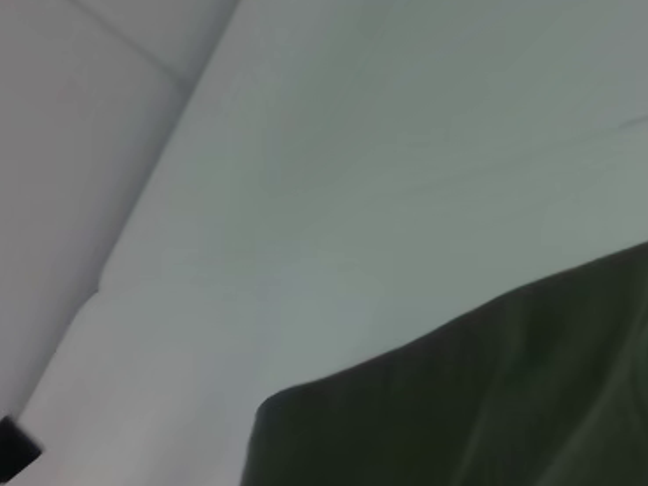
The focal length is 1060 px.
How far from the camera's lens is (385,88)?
2.172 feet

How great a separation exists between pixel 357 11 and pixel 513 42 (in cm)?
23.3

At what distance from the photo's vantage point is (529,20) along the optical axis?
56.3 cm

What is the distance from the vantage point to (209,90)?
0.957m

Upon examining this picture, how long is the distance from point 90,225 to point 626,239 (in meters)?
0.623

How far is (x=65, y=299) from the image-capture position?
0.920 m

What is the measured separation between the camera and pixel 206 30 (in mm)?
1032

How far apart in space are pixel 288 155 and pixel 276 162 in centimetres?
1.3

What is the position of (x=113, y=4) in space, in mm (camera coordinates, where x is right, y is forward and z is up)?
(-190, 979, 216)

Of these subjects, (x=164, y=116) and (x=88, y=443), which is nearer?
(x=88, y=443)

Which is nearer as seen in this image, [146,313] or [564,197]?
[564,197]

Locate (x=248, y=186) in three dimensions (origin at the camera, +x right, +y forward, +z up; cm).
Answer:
(-5.3, 75.6, 4.0)

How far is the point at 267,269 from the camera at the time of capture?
0.656 m

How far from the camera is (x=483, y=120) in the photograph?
54.5 centimetres

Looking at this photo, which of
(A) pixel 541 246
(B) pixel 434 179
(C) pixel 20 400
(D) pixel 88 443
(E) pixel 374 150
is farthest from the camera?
(C) pixel 20 400

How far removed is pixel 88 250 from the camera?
0.938 m

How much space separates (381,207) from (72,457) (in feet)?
0.989

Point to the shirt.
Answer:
(536, 478)
